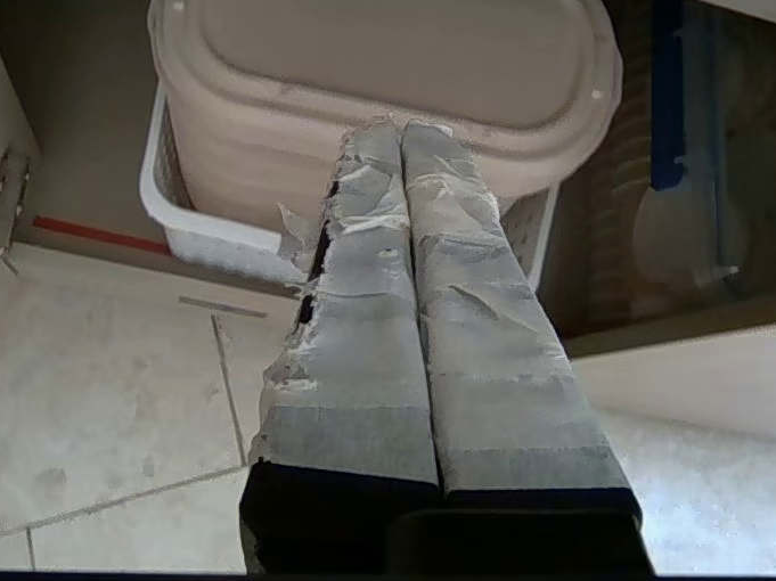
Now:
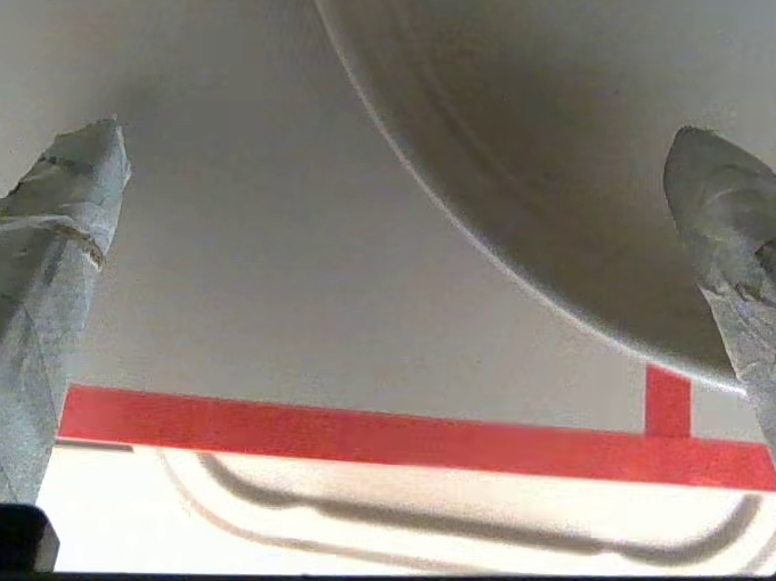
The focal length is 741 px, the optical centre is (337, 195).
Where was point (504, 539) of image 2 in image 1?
[408, 107]
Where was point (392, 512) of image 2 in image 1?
[336, 84]
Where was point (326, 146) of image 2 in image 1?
out of view
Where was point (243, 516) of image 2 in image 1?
[237, 80]
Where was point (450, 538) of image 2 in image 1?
[373, 103]
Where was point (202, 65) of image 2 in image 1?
out of view
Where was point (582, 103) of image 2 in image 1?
out of view
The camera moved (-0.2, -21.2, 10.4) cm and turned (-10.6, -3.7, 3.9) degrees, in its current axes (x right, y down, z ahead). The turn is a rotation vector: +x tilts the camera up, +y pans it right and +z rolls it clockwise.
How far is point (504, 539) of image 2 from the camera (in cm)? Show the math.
Same point in image 1: (408, 107)
Lens distortion: small
Without the rotation = (408, 107) rotated by (10.6, 3.7, -3.9) degrees = (449, -45)
Disparity in y = -45 - 539 = -584 px
Pixels from centre = -45 - 195 = -240 px
Depth = (focal length * move down - pixels from centre * move ahead) / disparity = (741 * (-21.2) - (-240) * 10.4) / (-584) = (-15709.2 - (-2496)) / (-584) = -13213.2 / (-584) = 22.6 cm
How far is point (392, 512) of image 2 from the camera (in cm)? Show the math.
Same point in image 1: (336, 84)
Lens distortion: small
Without the rotation = (336, 84) rotated by (10.6, 3.7, -3.9) degrees = (372, -63)
Disparity in y = -63 - 512 = -575 px
Pixels from centre = -63 - 195 = -258 px
Depth = (focal length * move down - pixels from centre * move ahead) / disparity = (741 * (-21.2) - (-258) * 10.4) / (-575) = (-15709.2 - (-2683.2)) / (-575) = -13026 / (-575) = 22.7 cm
